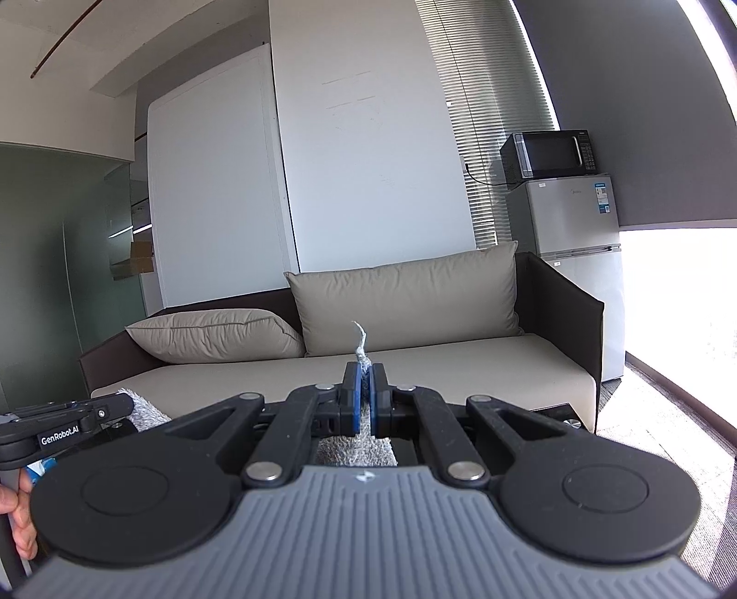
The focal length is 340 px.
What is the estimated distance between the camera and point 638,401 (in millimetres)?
1078

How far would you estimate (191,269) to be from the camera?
189.3cm

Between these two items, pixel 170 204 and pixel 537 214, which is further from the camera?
pixel 170 204

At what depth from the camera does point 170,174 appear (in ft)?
6.100

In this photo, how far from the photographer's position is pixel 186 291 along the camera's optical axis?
1.918 meters

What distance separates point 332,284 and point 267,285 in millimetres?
523

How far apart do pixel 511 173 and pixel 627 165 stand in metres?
0.620

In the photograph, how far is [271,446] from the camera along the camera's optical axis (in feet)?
0.213

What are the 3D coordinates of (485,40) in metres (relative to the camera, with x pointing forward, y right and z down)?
(1.524, 0.719, -1.500)

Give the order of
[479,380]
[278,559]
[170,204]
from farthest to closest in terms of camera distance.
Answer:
1. [170,204]
2. [479,380]
3. [278,559]

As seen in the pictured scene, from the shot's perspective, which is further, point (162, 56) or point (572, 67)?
point (162, 56)

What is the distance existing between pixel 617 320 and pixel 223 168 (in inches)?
86.93

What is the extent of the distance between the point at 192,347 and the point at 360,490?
66.64 inches

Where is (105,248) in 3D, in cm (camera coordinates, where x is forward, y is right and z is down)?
(283.6, -274.9, -47.6)

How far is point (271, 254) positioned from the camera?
1775 millimetres

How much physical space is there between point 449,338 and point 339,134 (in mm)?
1126

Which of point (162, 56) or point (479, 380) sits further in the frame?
point (162, 56)

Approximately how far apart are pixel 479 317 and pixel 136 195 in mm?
3910

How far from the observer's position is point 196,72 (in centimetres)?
264.2

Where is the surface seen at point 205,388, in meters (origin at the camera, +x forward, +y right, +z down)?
(1.179, -0.611, 0.367)

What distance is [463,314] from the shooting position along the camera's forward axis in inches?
50.04

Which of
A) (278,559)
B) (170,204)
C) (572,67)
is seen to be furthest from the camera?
(170,204)

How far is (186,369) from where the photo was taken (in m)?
1.471
